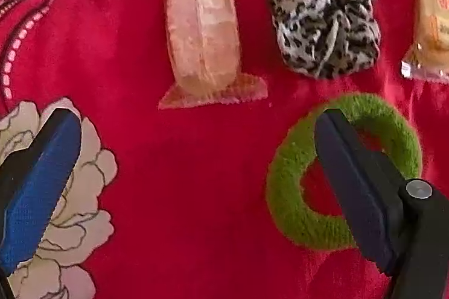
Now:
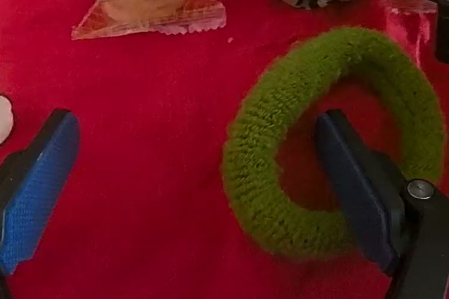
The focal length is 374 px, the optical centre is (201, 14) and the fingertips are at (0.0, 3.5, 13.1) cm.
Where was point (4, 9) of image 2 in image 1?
[98, 84]
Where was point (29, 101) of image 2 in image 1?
[127, 153]
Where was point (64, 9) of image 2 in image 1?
[147, 85]
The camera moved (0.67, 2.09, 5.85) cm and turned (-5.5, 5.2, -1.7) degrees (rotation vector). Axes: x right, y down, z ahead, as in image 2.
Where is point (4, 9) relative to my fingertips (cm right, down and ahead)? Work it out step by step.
Same point in image 1: (98, 84)
Lens distortion: too large to triangulate
Depth by eye ≈ 14.5 cm
Right of the camera ≈ -8.5 cm
Down from the camera ≈ -0.2 cm
From the fingertips = (right, down, depth) - fingertips = (-8.5, -0.2, 14.5) - (0.0, 3.5, 13.1) = (-8.5, -3.7, 1.4) cm
Is that point where the fingertips would close? no
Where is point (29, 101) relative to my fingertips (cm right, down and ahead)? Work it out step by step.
Same point in image 1: (127, 153)
Lens distortion: too large to triangulate
Depth by eye ≈ 12.5 cm
Right of the camera ≈ -6.4 cm
Down from the camera ≈ 3.2 cm
From the fingertips = (right, down, depth) - fingertips = (-6.4, 3.2, 12.5) - (0.0, 3.5, 13.1) = (-6.4, -0.3, -0.6) cm
Is that point where the fingertips would close? no
